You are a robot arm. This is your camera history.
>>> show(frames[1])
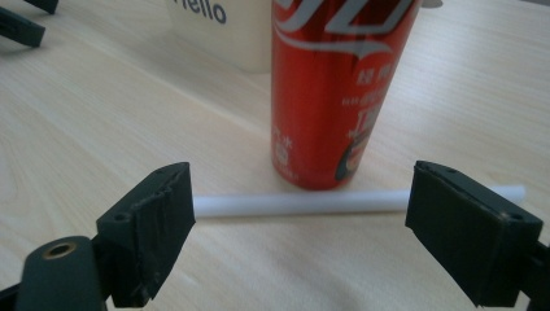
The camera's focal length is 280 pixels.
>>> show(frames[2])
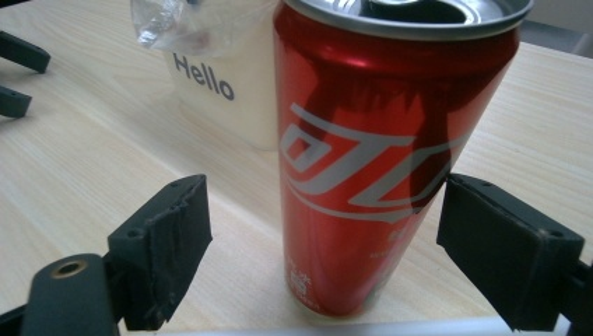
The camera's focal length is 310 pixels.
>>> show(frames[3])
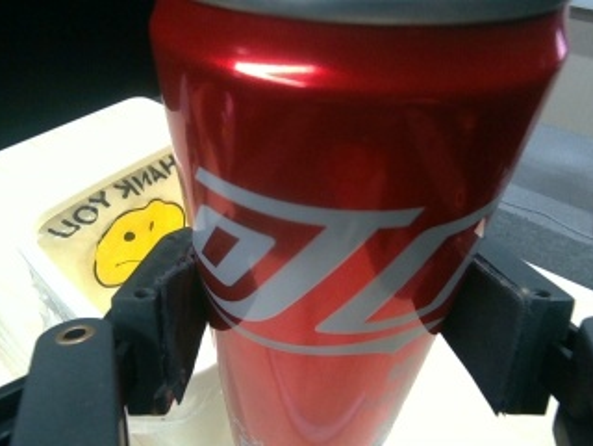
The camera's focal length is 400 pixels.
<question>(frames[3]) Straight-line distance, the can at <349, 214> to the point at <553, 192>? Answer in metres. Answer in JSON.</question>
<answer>{"answer_m": 1.927}</answer>
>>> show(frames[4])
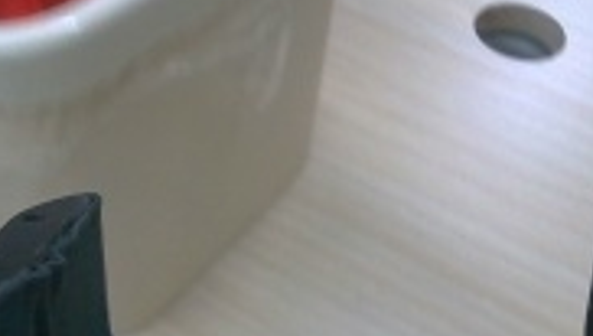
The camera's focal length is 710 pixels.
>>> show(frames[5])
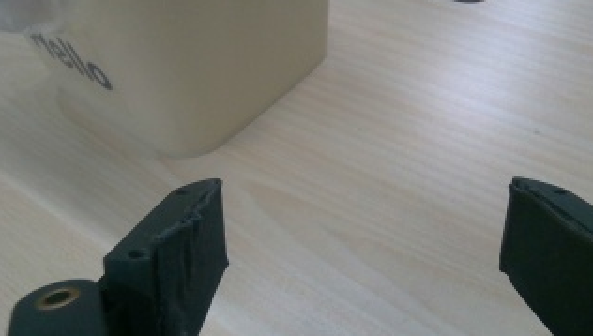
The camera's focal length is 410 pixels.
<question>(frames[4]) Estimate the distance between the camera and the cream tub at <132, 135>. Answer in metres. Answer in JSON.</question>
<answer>{"answer_m": 0.187}</answer>
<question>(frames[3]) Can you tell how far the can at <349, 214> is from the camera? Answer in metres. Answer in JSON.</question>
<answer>{"answer_m": 0.056}</answer>
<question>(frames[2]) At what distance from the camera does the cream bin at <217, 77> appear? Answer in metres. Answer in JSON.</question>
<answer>{"answer_m": 0.213}</answer>
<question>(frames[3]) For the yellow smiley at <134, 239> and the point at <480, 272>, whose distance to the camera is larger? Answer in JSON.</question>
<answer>{"answer": "yellow smiley at <134, 239>"}</answer>
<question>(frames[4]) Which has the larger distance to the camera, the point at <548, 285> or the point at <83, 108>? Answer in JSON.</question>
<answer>{"answer": "point at <548, 285>"}</answer>
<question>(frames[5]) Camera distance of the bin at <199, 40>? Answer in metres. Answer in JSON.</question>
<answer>{"answer_m": 0.182}</answer>
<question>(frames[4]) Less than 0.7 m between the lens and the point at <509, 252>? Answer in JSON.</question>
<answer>{"answer": true}</answer>
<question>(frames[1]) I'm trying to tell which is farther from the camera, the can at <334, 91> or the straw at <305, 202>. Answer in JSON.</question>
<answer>{"answer": "straw"}</answer>
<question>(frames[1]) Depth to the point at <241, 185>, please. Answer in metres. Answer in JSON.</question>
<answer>{"answer_m": 0.176}</answer>
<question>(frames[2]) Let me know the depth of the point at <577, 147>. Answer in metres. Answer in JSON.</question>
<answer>{"answer_m": 0.252}</answer>
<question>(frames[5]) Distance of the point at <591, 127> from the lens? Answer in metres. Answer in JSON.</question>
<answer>{"answer_m": 0.227}</answer>
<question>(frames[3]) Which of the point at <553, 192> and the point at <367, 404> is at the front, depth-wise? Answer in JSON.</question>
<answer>{"answer": "point at <367, 404>"}</answer>
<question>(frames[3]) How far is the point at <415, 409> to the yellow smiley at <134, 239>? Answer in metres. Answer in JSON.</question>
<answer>{"answer_m": 0.253}</answer>
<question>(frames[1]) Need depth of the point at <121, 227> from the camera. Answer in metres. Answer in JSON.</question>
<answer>{"answer_m": 0.062}</answer>
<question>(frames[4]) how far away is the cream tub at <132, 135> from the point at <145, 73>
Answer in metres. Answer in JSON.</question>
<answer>{"answer_m": 0.020}</answer>
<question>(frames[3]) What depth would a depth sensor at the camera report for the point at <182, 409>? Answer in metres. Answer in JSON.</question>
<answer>{"answer_m": 0.183}</answer>
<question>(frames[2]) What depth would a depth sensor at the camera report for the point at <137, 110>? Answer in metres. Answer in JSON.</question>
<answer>{"answer_m": 0.274}</answer>
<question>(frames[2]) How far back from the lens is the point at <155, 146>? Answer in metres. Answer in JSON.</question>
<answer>{"answer_m": 0.244}</answer>
